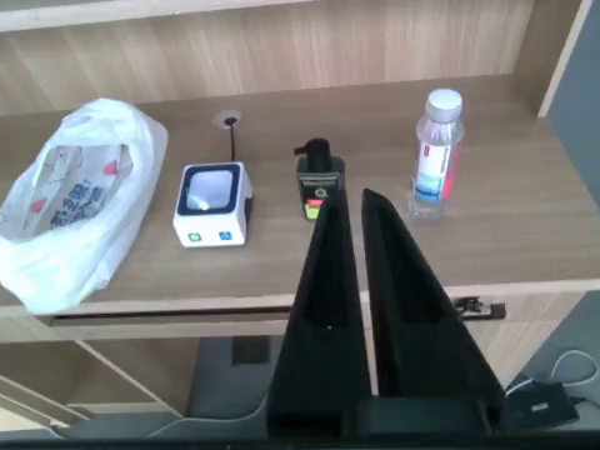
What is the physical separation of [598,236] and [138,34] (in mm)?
832

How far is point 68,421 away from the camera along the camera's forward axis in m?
1.143

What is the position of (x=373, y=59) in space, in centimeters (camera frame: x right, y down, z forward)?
(14.0, -31.8, 77.1)

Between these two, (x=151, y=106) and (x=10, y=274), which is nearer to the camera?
(x=10, y=274)

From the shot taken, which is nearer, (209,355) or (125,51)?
(125,51)

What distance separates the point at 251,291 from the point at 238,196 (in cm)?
13.6

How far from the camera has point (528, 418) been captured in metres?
1.110

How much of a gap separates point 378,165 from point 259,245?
0.246 m

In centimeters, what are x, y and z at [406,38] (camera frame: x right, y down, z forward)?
(19.6, -34.5, 73.7)

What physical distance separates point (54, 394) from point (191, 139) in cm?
77.8

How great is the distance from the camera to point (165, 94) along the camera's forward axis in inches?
33.23

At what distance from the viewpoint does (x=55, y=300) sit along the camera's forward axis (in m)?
0.547

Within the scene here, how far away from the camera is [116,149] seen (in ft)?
2.385

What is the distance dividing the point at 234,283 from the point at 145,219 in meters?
0.201

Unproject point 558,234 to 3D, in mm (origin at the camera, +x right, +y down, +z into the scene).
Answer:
(373, 14, 569)

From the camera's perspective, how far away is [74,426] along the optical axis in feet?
3.717

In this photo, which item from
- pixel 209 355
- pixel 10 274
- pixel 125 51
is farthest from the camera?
pixel 209 355

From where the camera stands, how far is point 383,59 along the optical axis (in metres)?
0.770

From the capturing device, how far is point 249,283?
0.563 m

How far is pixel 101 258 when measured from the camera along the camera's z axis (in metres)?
0.573

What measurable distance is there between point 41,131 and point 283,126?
0.478 meters

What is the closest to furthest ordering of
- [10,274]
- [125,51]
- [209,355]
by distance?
[10,274], [125,51], [209,355]

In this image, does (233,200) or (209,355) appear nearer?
(233,200)
